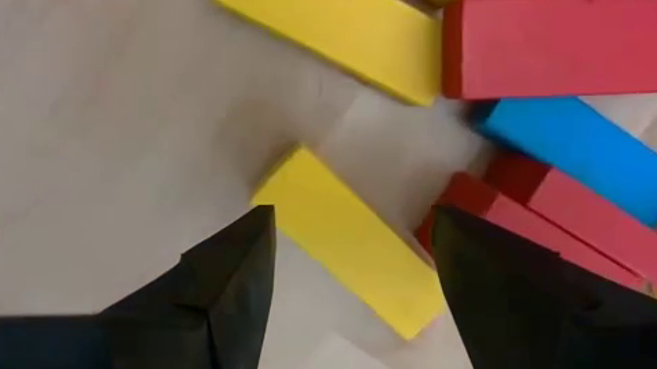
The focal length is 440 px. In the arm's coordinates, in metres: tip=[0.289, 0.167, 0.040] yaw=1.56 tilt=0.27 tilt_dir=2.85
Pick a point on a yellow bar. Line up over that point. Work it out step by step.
Yellow bar: at (353, 239)
Where the gripper would land: (338, 196)
Error right in the image ≈ 0.005 m
Error up in the image ≈ -0.014 m
Image right, in the arm's axes = (cos(yaw), sin(yaw)) = (cos(1.56), sin(1.56)) = (0.011, 1.000)
Image up, in the arm's axes = (-sin(yaw), cos(yaw)) = (-1.000, 0.011)
Move = error right × image right + error up × image up = 0.005 × (0.011, 1.000) + (-0.014) × (-1.000, 0.011) = (0.014, 0.005) m
New position = tip + move = (0.289, 0.167) + (0.014, 0.005) = (0.303, 0.172) m
Distance to move = √(0.014² + 0.005²) = 0.015 m
Lined up to begin with (within 0.02 m)? 0.015 < 0.02, so yes
